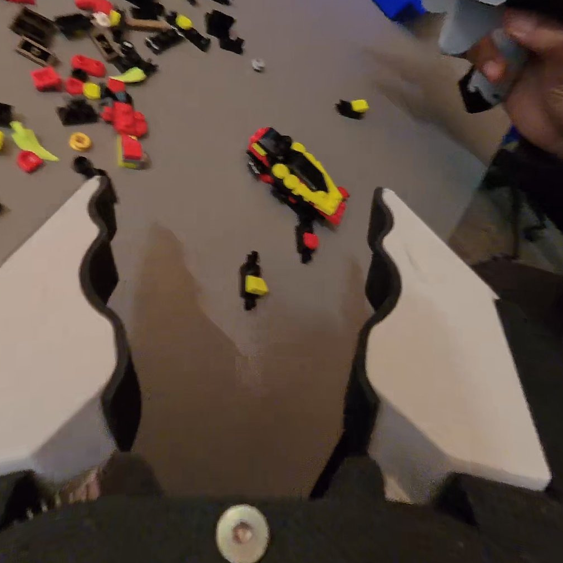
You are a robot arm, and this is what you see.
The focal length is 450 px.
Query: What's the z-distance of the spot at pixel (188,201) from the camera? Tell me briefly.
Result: Roughly 211mm from the viewpoint.
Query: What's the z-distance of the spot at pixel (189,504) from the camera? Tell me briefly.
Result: Roughly 56mm from the viewpoint.
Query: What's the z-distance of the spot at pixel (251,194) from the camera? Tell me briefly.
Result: Roughly 237mm from the viewpoint.
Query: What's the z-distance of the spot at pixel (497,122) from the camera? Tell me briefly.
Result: Roughly 482mm from the viewpoint.
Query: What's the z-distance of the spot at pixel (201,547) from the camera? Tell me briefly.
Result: Roughly 53mm from the viewpoint.
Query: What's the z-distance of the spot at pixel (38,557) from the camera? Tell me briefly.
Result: Roughly 51mm from the viewpoint.
